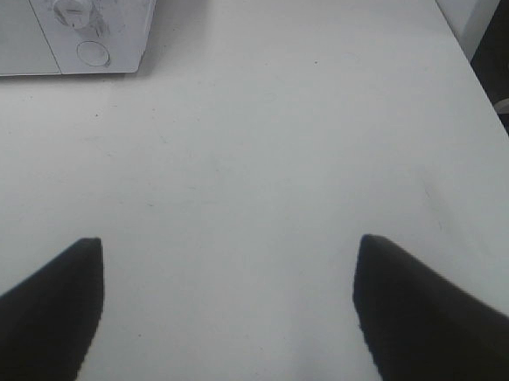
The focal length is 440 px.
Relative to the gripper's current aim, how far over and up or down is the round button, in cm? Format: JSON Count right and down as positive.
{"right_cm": -14.9, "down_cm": -0.1}
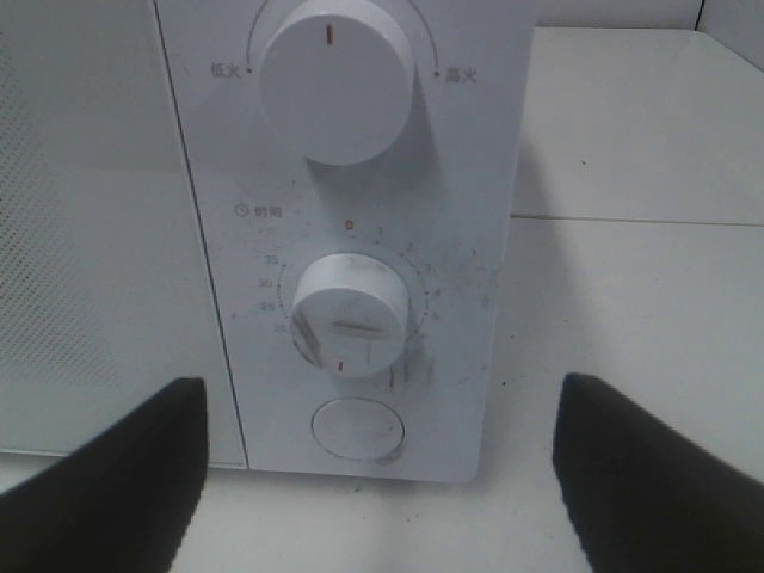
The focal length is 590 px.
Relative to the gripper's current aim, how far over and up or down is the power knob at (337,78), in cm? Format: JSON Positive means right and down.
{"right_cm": -1.0, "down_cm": -6.3}
